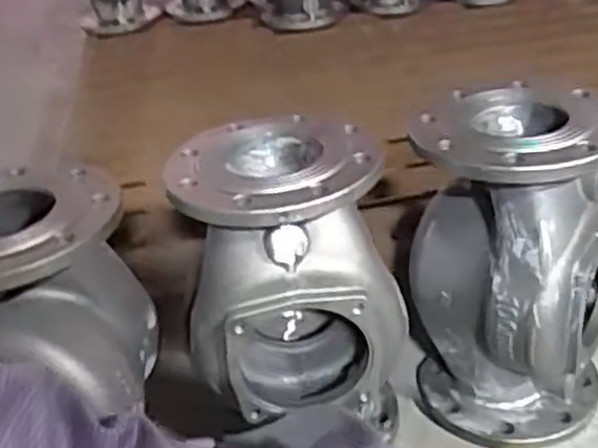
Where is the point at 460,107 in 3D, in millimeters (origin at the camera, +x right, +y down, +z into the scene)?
(177, -128, 830)

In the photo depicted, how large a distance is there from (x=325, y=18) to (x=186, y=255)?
1.102 metres

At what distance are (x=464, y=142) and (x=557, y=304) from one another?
186 millimetres

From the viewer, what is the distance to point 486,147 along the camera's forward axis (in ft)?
2.425

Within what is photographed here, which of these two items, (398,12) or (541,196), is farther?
(398,12)

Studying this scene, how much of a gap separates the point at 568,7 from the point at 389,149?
877 millimetres

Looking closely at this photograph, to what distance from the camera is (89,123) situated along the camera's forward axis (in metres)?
1.851

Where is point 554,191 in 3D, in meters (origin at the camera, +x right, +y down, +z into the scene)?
(0.240, -0.031, 0.706)

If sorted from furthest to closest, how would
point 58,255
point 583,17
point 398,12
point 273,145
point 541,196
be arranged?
1. point 398,12
2. point 583,17
3. point 273,145
4. point 541,196
5. point 58,255

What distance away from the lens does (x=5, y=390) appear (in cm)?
26.0

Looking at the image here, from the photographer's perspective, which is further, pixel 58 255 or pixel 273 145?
pixel 273 145

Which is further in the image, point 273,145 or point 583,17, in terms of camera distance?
point 583,17

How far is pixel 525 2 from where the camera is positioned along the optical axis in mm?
2041

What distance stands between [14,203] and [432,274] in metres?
0.437

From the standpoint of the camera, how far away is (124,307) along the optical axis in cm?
79.4

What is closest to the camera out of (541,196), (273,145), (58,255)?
(58,255)

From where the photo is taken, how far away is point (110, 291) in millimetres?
780

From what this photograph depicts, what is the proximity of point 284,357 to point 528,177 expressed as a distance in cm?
35.9

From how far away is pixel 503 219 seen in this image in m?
0.728

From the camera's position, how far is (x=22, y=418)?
260 mm

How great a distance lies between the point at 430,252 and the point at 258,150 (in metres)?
0.213

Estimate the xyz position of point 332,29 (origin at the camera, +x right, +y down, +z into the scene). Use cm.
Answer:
(8.5, -49.5, 194.1)

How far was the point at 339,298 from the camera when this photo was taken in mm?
722
